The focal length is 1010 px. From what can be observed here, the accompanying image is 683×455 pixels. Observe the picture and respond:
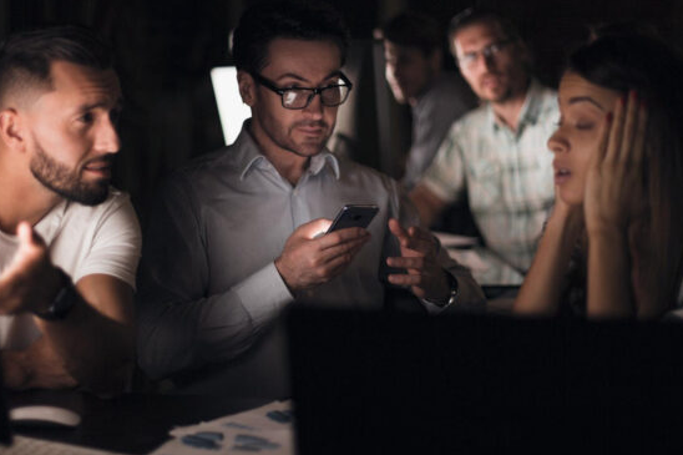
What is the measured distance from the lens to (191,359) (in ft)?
6.92

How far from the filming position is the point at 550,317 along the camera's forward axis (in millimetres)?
876

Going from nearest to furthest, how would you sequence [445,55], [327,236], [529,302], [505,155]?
[327,236], [529,302], [505,155], [445,55]

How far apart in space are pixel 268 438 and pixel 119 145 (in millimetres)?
766

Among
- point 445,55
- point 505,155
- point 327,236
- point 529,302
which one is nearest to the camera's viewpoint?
point 327,236

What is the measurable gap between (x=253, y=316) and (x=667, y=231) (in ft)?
2.72

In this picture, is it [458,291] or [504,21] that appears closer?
[458,291]

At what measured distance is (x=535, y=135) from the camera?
3.48m

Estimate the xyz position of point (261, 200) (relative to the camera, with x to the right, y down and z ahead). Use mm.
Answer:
(-175, -60, 2196)

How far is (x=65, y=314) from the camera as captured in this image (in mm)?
1699

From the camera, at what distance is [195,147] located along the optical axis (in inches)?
287

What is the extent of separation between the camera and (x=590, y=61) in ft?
7.04

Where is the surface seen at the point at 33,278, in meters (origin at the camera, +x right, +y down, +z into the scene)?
(-0.49, 0.08, 1.59)

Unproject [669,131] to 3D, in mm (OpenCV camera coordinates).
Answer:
(658, -193, 2059)

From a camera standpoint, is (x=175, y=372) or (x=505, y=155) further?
(x=505, y=155)

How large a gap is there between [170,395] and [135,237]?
15.4 inches

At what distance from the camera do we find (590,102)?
7.09ft

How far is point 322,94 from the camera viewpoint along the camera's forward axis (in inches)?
83.1

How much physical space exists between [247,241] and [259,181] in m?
0.14

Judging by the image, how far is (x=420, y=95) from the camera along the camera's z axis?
456cm

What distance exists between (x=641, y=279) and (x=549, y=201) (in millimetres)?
1287

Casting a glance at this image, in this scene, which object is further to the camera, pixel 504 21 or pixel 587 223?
pixel 504 21

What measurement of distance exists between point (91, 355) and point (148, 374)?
359 mm
